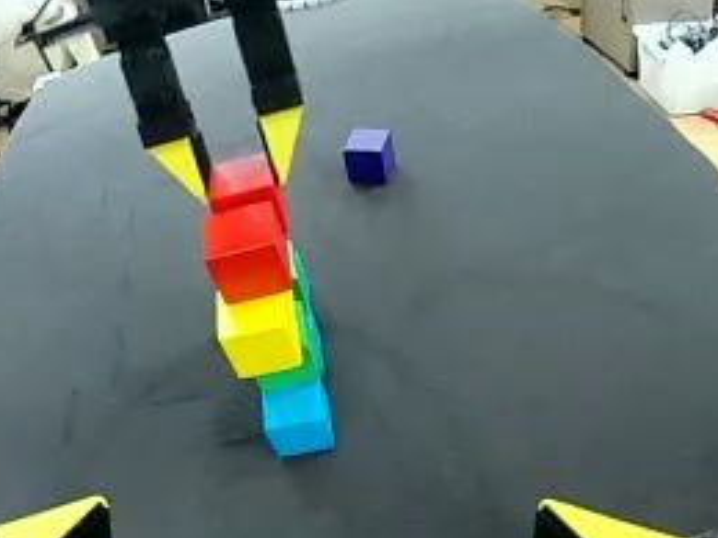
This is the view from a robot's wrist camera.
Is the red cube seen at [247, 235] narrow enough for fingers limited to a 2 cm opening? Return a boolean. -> false
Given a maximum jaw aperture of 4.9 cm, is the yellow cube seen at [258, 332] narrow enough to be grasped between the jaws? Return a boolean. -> true
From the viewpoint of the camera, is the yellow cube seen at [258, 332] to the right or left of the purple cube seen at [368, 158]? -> left
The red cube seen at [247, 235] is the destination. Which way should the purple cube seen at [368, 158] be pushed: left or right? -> left
